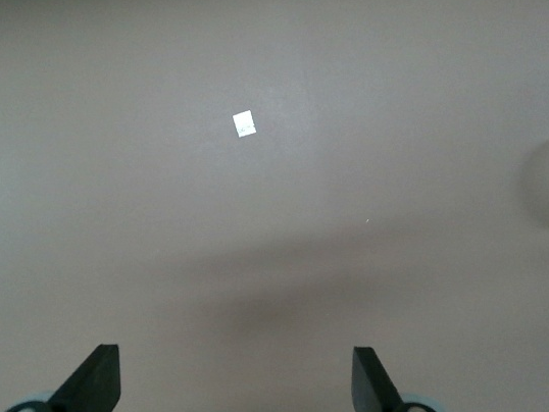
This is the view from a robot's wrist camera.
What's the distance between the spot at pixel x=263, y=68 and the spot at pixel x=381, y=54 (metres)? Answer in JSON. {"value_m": 0.153}
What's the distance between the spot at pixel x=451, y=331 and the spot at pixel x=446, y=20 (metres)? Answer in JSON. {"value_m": 0.413}
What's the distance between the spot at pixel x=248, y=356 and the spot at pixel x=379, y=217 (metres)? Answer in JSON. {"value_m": 0.266}
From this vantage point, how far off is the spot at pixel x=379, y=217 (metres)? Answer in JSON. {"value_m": 0.535}
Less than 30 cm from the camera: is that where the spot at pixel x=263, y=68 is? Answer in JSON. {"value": false}
